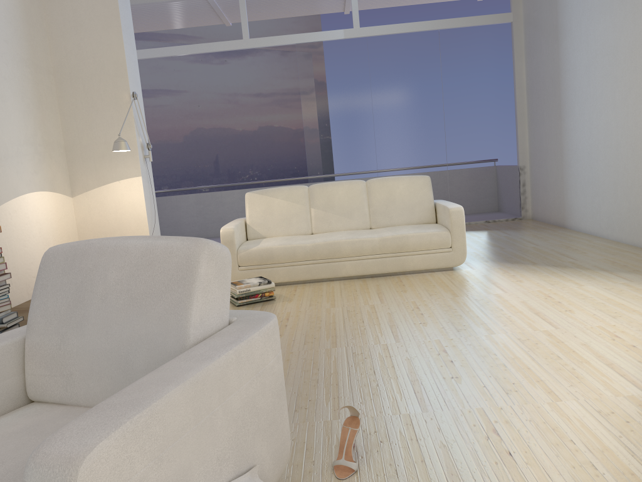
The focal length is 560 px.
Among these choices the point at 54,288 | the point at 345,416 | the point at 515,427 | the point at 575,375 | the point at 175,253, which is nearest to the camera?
the point at 175,253

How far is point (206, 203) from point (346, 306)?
5.64 m

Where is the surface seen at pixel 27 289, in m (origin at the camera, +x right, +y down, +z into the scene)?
(-2.39, 0.40, 4.54)

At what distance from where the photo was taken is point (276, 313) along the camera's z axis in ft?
13.2

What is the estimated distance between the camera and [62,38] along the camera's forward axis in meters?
5.26

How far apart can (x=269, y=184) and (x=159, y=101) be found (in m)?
3.32

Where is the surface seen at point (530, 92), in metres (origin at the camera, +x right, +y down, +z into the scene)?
(2.85, -2.02, 7.59)

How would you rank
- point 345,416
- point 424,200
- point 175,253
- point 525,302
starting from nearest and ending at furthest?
point 175,253 < point 345,416 < point 525,302 < point 424,200

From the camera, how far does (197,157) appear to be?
12.7 meters

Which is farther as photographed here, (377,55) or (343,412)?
(377,55)

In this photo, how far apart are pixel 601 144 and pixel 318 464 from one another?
5113 mm

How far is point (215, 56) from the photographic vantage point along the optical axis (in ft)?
42.2

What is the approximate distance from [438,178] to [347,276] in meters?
3.56

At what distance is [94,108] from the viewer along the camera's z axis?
5342 millimetres

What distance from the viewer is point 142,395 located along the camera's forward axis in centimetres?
117

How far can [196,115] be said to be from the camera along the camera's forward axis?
1263 cm

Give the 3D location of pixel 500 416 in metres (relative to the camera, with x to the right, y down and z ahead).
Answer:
(0.69, 0.68, 2.15)

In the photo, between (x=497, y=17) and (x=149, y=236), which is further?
(x=497, y=17)

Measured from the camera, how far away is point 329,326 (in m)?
3.57

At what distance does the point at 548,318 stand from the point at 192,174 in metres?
10.4

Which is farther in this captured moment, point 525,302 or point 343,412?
point 525,302

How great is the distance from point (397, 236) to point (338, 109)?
3.50 meters

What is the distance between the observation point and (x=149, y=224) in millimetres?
5526
